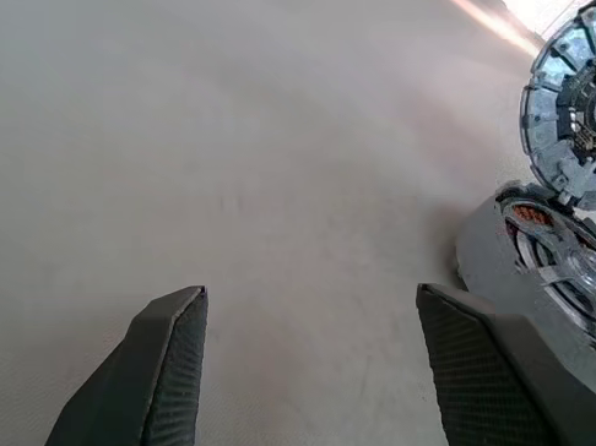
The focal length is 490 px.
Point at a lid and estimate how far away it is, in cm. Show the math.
Location: (585, 125)
Opposite edges: (586, 9), (586, 208)
Apparent span = 208 - 9 = 199 px
True span ~ 8.0 cm
Distance = focal length * true span / apparent span = 490 * 8.0 / 199 = 19.7 cm
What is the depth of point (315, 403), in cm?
13.1
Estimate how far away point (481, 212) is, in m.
0.191
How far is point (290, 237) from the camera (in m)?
0.172
